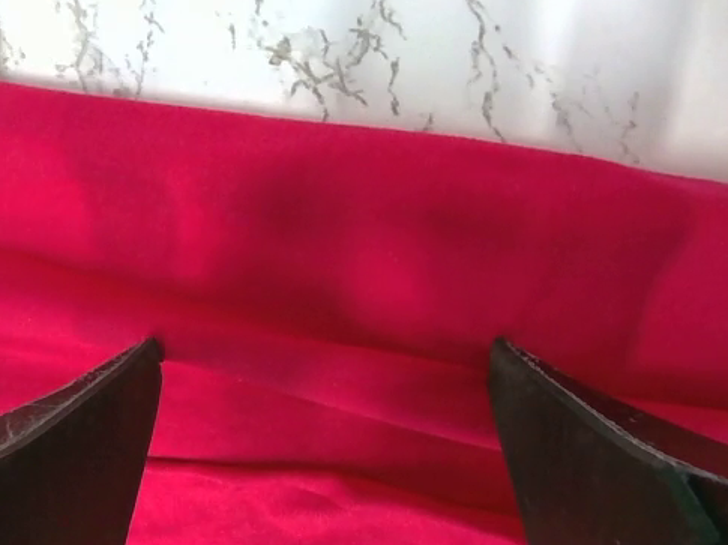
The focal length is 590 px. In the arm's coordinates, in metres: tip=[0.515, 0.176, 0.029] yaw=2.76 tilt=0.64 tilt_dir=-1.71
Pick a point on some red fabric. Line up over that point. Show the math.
Red fabric: at (327, 275)
Spot straight below the gripper: (323, 356)
Error right in the image ≈ 0.001 m
Error up in the image ≈ 0.021 m
Image right, in the arm's axes = (cos(yaw), sin(yaw)) = (cos(2.76), sin(2.76)) = (-0.928, 0.372)
Image up, in the arm's axes = (-sin(yaw), cos(yaw)) = (-0.372, -0.928)
Move = error right × image right + error up × image up = 0.001 × (-0.928, 0.372) + 0.021 × (-0.372, -0.928) = (-0.009, -0.019) m
New position = tip + move = (0.515, 0.176) + (-0.009, -0.019) = (0.506, 0.157) m
Length of the move = √((-0.009)² + (-0.019)²) = 0.021 m
Lined up before moving (within 0.02 m)? 0.021 ≥ 0.02, so no
